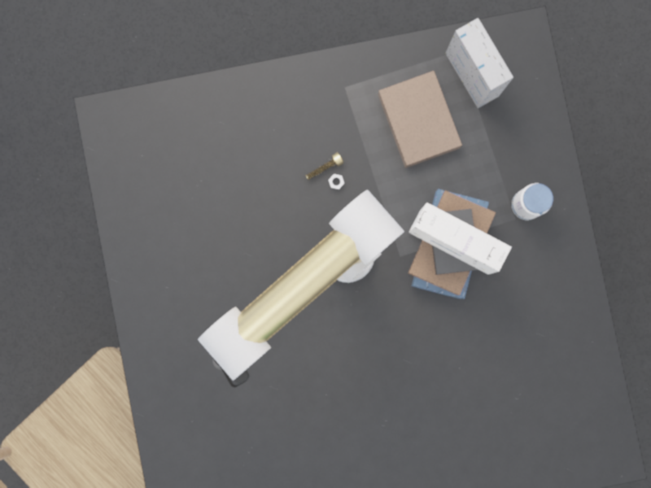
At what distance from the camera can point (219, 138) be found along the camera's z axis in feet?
8.826

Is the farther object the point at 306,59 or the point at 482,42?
the point at 306,59

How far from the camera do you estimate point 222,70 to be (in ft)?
8.863

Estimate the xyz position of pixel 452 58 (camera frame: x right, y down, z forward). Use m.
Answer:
(0.302, -0.441, 2.659)

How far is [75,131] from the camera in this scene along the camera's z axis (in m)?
3.523

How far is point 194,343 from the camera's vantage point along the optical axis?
2657mm

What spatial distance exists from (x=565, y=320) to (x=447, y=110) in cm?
57.2

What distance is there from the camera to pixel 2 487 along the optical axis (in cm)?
275.8

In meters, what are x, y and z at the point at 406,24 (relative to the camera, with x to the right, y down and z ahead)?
(0.256, -0.693, 3.547)

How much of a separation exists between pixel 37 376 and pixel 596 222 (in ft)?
5.905

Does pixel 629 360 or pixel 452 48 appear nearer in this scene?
pixel 452 48

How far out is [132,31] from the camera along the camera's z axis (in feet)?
11.630

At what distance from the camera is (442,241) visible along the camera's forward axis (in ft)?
7.820

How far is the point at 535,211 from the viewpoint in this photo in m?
2.529

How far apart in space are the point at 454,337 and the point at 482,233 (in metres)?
0.369

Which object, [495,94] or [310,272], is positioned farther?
[495,94]

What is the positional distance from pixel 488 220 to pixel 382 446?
0.589 metres
